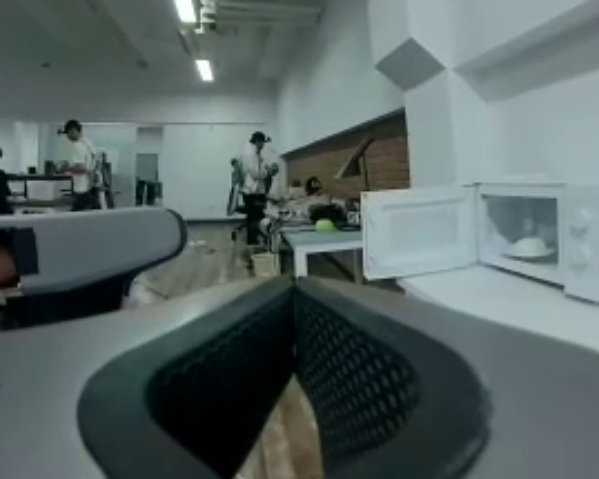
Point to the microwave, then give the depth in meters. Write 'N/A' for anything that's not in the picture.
(562, 232), 0.70 metres
